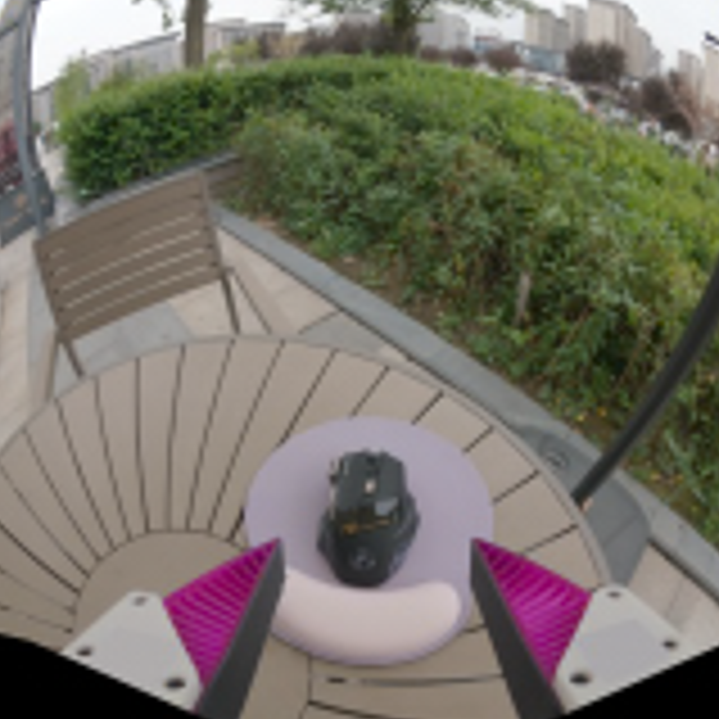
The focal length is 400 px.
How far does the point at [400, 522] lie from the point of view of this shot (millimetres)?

307 millimetres

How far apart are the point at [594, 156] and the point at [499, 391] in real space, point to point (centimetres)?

150.5 centimetres

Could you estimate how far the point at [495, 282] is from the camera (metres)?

1.625 metres

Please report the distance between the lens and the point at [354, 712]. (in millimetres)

214 millimetres

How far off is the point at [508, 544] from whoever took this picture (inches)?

12.6 inches

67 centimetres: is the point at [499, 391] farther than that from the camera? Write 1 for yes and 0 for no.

1

